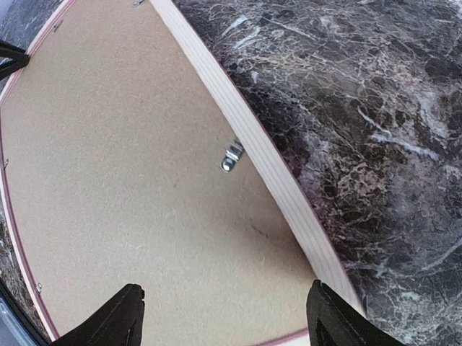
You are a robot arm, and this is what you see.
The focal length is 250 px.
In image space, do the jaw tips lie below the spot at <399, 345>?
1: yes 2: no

2: no

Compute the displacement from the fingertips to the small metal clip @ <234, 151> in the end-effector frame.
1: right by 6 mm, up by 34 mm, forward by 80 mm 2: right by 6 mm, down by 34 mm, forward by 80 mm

1: right by 6 mm, up by 34 mm, forward by 80 mm

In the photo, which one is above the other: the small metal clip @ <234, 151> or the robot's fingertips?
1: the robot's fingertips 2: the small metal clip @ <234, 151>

2: the small metal clip @ <234, 151>

